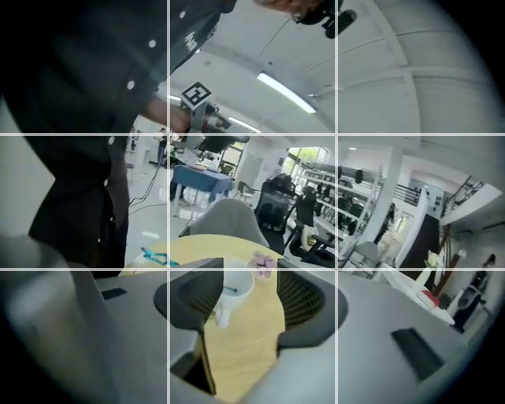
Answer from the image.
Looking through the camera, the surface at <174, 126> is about 0.21 m away.
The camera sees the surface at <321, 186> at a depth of 2.37 m.
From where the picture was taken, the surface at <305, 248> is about 1.23 m away.
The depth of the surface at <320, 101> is 1.79 m.
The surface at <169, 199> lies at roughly 2.15 m from the camera.
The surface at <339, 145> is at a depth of 2.70 m.
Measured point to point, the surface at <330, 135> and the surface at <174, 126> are 3.68 m apart.
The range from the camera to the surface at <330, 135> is 2.61 m.
